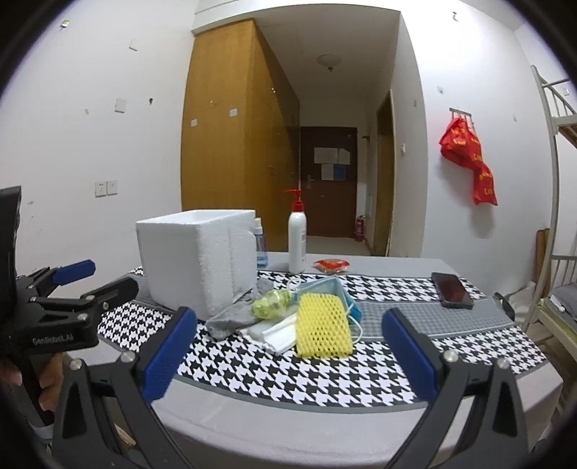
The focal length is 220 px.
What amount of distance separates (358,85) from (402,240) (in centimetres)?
263.7

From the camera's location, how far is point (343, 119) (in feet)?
11.413

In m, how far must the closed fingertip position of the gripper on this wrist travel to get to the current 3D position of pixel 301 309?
0.205

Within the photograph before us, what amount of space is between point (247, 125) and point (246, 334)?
1577 millimetres

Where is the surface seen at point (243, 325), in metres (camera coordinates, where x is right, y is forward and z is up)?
(-0.068, 0.308, -0.120)

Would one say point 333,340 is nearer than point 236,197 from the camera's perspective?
Yes

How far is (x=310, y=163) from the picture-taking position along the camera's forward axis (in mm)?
3835

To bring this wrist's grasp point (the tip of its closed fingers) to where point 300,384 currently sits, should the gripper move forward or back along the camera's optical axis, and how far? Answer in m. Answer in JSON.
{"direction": "forward", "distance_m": 0.085}

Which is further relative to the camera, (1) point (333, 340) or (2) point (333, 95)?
(2) point (333, 95)

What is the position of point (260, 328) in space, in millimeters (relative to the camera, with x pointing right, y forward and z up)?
(-41, 303, -121)

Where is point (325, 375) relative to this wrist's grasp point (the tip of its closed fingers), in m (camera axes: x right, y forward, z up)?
(0.042, 0.099, -0.118)

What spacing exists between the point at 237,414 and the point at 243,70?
76.08 inches

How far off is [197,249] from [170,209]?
1519 millimetres

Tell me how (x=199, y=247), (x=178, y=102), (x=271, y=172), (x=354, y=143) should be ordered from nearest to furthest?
(x=199, y=247), (x=178, y=102), (x=271, y=172), (x=354, y=143)

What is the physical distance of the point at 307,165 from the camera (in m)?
3.852

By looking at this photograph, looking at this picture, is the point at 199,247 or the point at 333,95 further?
the point at 333,95

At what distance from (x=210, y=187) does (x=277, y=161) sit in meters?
1.075

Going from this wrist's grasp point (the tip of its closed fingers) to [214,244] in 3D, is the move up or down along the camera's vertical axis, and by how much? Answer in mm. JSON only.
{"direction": "up", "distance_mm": 38}

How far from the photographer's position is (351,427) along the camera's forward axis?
0.152 meters

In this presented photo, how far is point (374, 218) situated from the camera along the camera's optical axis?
2886 millimetres

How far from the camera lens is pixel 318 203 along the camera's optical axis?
3990 millimetres

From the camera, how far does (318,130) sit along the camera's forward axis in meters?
3.636

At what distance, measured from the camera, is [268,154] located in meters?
2.075

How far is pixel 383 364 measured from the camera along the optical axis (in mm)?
234

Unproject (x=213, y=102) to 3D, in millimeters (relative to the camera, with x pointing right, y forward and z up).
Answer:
(-598, 1412, 1133)

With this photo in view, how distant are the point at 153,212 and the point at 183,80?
3.889 feet

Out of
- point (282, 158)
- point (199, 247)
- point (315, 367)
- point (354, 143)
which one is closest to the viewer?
point (315, 367)
